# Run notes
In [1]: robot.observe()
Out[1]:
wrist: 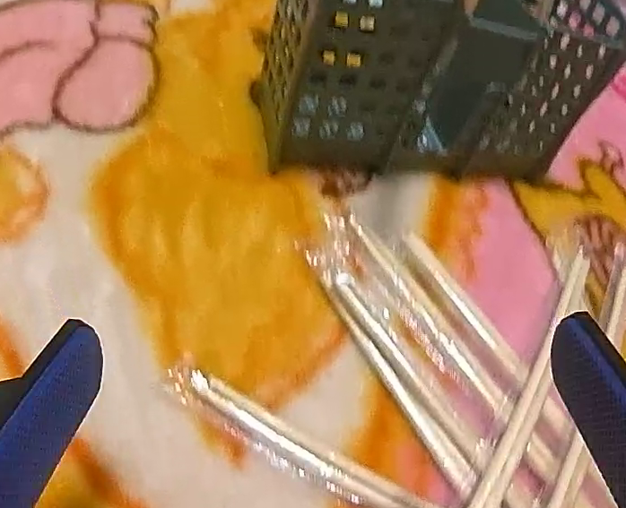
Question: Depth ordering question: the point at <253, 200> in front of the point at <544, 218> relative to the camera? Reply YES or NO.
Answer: YES

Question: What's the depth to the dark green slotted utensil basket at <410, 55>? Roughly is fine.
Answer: 0.23 meters

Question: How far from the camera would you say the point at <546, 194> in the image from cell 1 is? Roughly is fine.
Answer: 0.32 meters

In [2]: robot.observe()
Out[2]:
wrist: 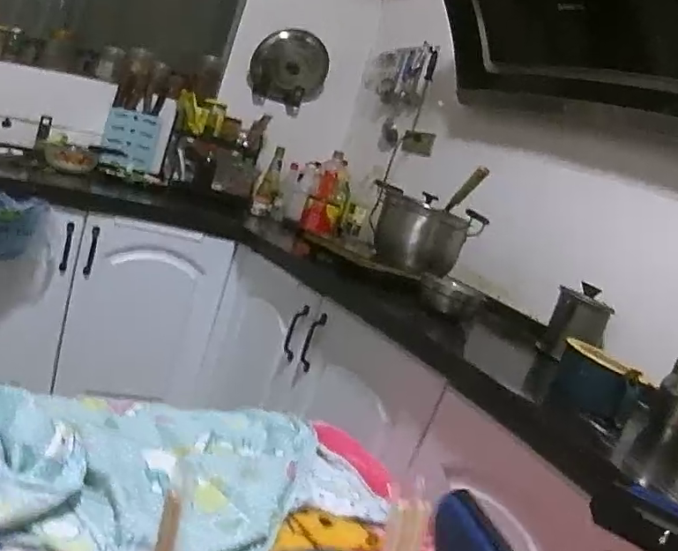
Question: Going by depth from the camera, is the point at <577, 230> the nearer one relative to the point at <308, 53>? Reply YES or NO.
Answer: YES

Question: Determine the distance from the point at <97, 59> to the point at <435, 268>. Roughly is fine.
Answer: 1.31 meters

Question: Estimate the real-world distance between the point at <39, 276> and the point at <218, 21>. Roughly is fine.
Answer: 1.20 meters

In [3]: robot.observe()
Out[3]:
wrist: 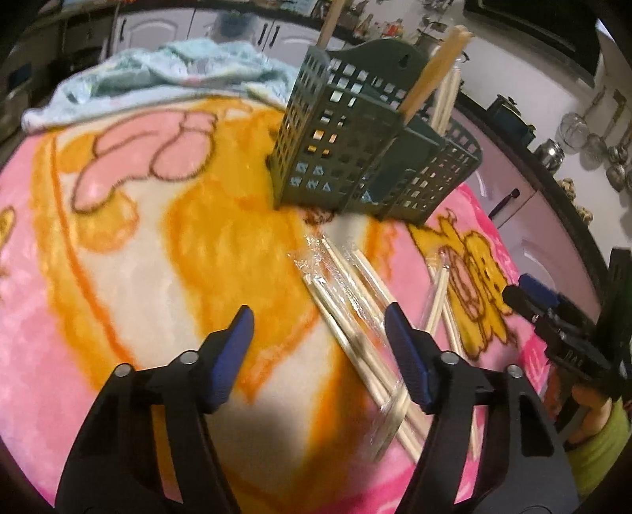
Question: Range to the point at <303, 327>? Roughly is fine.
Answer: 0.14 meters

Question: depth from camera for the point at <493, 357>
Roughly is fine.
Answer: 0.19 meters

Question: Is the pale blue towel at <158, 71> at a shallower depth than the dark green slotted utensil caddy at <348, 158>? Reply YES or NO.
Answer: NO

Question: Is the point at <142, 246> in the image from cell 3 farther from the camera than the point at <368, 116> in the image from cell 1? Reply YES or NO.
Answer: NO

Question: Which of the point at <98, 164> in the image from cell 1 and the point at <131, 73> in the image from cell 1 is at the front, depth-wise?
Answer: The point at <98, 164> in the image from cell 1

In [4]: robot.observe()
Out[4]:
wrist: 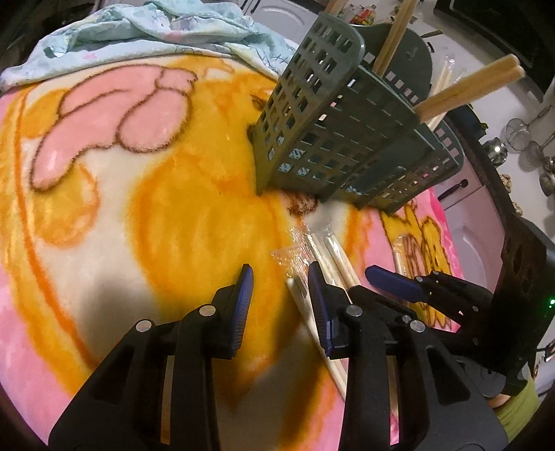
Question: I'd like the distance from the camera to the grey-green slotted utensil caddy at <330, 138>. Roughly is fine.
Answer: 0.12 meters

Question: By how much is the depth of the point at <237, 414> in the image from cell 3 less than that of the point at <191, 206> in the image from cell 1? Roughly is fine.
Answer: 0.14 meters

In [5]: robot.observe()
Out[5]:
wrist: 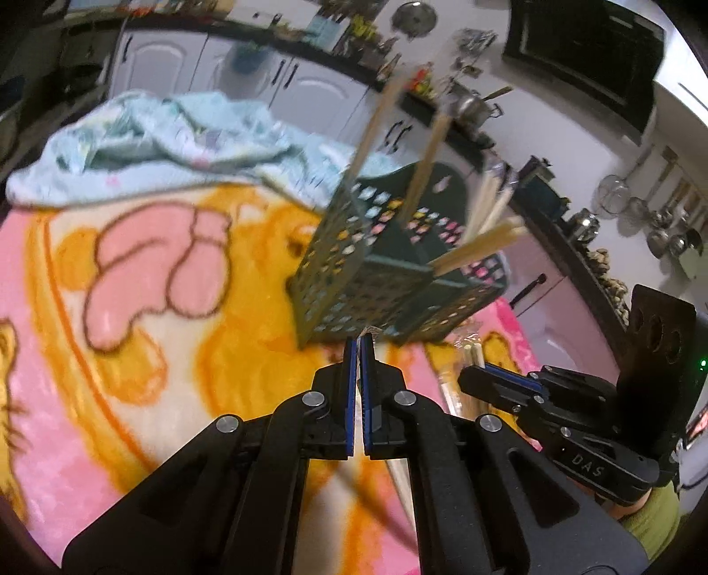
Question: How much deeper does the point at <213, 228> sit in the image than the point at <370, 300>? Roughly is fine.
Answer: 0.05 meters

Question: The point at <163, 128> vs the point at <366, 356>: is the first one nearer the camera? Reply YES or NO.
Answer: NO

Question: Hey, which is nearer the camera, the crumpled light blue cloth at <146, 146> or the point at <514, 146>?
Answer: The crumpled light blue cloth at <146, 146>

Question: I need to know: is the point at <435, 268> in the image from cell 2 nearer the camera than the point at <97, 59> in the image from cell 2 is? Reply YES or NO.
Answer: YES

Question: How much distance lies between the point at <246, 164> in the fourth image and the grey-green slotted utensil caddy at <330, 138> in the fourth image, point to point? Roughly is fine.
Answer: 0.07 meters

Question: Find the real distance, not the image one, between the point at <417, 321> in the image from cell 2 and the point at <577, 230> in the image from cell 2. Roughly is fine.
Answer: 0.62 meters

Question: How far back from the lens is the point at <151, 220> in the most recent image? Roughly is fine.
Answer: 0.21 meters

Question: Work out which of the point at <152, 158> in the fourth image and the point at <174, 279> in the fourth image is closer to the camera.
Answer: The point at <174, 279> in the fourth image

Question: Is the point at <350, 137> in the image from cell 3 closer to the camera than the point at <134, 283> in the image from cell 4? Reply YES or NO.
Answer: NO

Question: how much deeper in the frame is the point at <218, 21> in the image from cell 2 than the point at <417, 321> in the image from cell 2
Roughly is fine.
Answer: 0.95 meters

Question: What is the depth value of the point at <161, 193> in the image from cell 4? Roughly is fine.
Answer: 0.11 meters

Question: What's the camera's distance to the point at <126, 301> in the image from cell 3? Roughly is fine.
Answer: 0.11 meters

